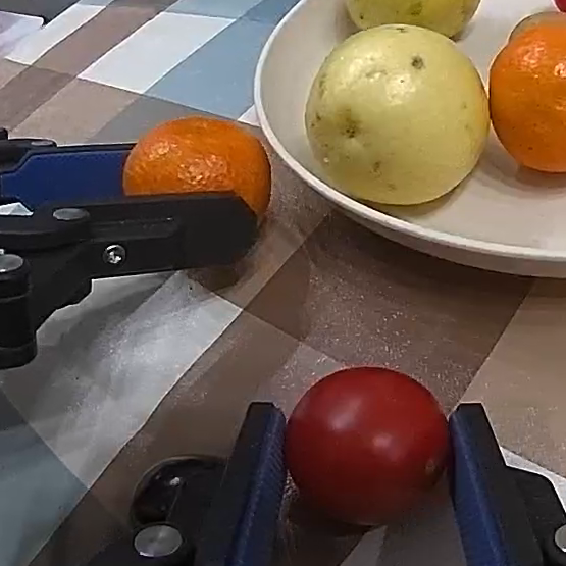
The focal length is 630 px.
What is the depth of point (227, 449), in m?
0.142
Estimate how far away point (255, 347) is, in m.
0.160
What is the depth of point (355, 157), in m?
0.150
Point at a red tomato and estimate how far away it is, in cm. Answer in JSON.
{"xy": [365, 447], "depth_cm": 10.7}
